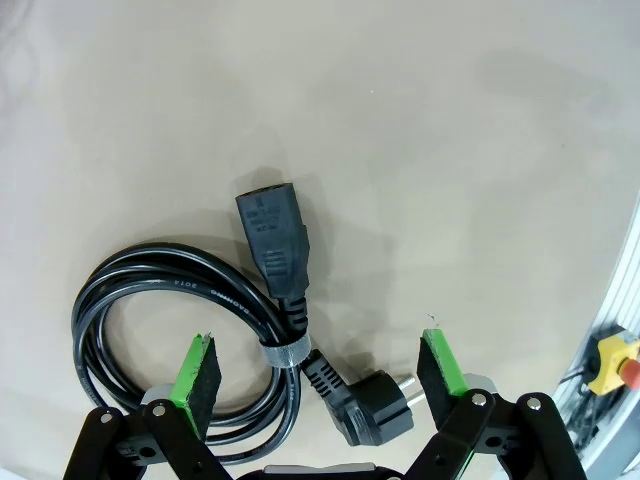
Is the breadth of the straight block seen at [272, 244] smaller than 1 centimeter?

No.

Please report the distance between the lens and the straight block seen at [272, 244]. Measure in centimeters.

Approximately 13.7 centimeters.

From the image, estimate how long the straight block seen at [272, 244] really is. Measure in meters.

Approximately 0.047 meters.

